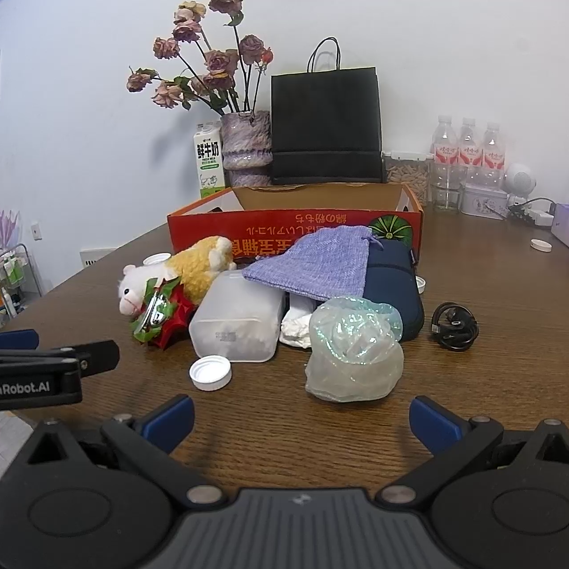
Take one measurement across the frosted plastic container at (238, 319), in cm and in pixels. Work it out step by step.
True size ≈ 6.6 cm
Edges: (197, 309), (280, 324)
Size in the image = √((280 - 197)² + (324 - 309)²) = 84 px
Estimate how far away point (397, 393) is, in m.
0.212
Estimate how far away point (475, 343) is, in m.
0.251
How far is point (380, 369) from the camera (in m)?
0.178
